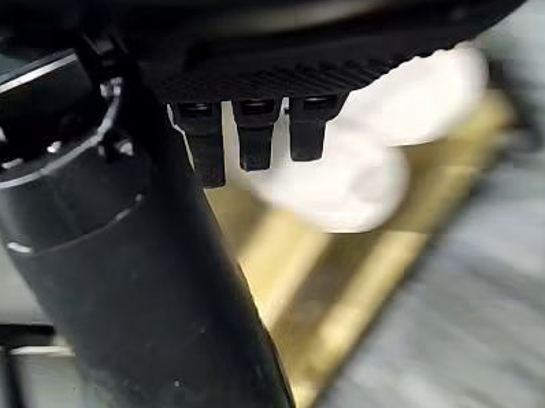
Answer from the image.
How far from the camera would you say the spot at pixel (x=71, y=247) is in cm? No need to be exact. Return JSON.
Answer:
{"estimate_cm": 6}
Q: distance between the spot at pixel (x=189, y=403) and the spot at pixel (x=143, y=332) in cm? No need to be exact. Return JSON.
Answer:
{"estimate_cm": 2}
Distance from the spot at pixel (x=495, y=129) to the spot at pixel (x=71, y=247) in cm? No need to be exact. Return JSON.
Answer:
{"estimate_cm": 61}
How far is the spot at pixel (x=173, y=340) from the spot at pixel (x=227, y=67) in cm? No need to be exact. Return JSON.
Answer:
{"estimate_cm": 5}
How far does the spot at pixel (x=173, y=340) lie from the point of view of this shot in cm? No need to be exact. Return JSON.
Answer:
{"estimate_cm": 7}
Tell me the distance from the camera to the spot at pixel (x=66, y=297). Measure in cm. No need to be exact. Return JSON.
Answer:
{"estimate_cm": 6}
